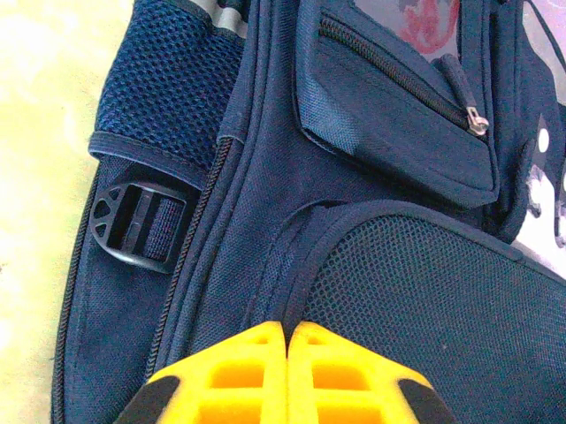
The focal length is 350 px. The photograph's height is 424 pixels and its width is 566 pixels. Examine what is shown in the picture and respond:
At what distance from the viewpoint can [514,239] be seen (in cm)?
17.5

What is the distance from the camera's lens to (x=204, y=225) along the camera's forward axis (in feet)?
0.365

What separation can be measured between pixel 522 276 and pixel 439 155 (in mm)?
76

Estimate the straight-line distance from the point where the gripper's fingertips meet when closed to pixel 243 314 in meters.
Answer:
0.021

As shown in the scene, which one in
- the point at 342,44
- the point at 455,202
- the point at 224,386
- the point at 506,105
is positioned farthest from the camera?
the point at 506,105

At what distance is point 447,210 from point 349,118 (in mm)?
75

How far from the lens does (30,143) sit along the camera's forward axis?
6.05 inches

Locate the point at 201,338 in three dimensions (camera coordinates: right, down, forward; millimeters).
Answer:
(-25, 39, 106)

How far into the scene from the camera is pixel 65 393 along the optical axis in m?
0.135

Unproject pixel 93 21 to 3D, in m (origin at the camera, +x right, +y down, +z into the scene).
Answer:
(-0.092, -0.092, 0.167)

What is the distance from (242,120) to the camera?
11.7 centimetres

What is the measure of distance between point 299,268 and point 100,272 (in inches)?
3.51

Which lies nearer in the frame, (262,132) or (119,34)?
(262,132)

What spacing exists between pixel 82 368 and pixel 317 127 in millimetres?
129

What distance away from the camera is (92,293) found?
5.48 inches

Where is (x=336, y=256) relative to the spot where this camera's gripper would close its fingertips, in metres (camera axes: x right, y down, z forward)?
(0.016, -0.016, 0.014)

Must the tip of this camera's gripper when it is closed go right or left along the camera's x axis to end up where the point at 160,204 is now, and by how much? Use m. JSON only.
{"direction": "left", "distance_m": 0.051}

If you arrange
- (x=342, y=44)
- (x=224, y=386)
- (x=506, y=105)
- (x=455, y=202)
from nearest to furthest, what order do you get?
1. (x=224, y=386)
2. (x=342, y=44)
3. (x=455, y=202)
4. (x=506, y=105)

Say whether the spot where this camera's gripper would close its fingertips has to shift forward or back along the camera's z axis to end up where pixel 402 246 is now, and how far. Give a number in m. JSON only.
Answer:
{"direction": "forward", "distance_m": 0.029}

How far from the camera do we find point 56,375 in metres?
0.138

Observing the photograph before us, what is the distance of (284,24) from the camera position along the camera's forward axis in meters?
0.125

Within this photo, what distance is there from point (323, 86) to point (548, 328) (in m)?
0.175

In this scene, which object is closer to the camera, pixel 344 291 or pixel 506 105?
pixel 344 291

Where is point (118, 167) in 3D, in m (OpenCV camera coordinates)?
(-0.067, -0.018, 0.142)

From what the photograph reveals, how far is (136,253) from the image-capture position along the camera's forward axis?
0.455 ft

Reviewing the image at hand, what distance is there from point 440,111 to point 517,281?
0.089 metres

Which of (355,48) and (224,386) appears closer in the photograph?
(224,386)
